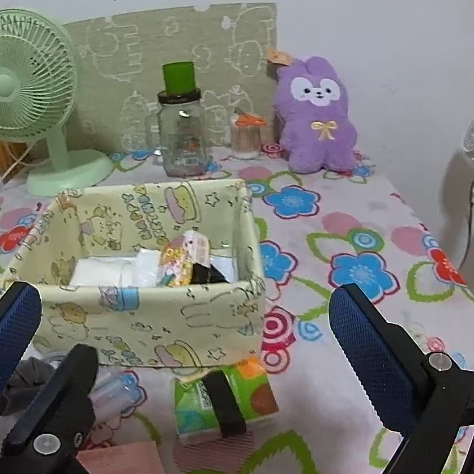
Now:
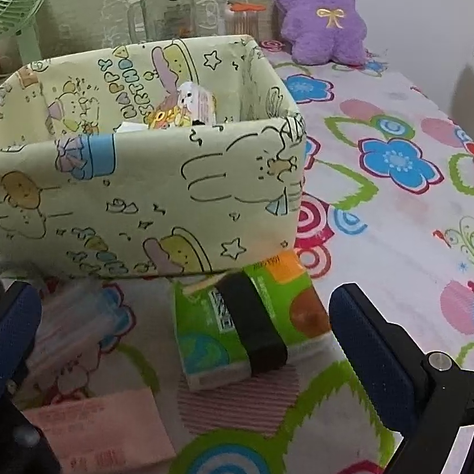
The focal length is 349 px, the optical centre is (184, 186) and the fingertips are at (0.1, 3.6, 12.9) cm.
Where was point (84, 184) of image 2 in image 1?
[117, 313]
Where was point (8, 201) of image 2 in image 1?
[62, 316]
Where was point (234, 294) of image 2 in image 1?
[213, 385]
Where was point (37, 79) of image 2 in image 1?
[72, 203]
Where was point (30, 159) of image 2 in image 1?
[82, 297]
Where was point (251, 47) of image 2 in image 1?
[242, 194]
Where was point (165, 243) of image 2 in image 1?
[169, 348]
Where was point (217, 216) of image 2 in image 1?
[205, 335]
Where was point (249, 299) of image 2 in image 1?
[223, 390]
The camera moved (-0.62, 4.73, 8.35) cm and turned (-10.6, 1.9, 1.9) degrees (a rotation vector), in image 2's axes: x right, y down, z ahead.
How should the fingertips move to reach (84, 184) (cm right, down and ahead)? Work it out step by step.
In image 1: (117, 313)
Lens distortion: too large to triangulate
Depth ≈ 15.4 cm
Right of the camera = (x - centre x) × depth / focal length = (84 - 184) × 15.4 / 349 = -4.4 cm
Down from the camera = (y - centre y) × depth / focal length = (184 - 186) × 15.4 / 349 = -0.1 cm
From the fingertips = (right, down, depth) - fingertips = (-4.4, -0.1, 15.4) - (0.1, 3.6, 12.9) = (-4.5, -3.7, 2.5) cm
Would the fingertips close on that exact spot? no
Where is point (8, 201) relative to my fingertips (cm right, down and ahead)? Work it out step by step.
In image 1: (62, 316)
Lens distortion: large, but it mostly cancels out here
Without the rotation = (62, 316) rotated by (10.6, -1.9, -1.9) degrees = (59, 251)
Shift in x = 59 - 8 = 51 px
Pixels from centre = 59 - 184 = -125 px
Depth = (focal length × move right - pixels from centre × move ahead) / shift = (349 × (-0.62) - (-125) × 8.35) / 51 = (-216.38 - (-1043.75)) / 51 = 827.37 / 51 = 16.2 cm
Right of the camera ≈ -8.9 cm
Down from the camera ≈ 0.8 cm
From the fingertips = (right, down, depth) - fingertips = (-8.9, 0.8, 16.2) - (0.1, 3.6, 12.9) = (-9.0, -2.8, 3.3) cm
Would the fingertips close on that exact spot? no
